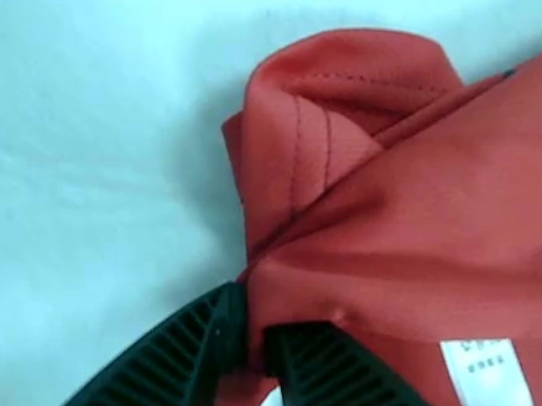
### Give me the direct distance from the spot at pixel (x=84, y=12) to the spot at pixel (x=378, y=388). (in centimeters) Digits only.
11.2

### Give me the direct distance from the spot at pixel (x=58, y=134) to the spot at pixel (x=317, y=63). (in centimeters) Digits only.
6.8

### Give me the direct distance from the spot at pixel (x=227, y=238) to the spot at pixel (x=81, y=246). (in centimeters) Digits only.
3.8

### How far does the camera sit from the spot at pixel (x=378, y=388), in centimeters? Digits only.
9.7

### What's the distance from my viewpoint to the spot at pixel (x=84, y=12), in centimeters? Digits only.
14.1

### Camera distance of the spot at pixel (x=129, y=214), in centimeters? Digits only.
14.5

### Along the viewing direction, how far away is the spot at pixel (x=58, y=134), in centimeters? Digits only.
14.4

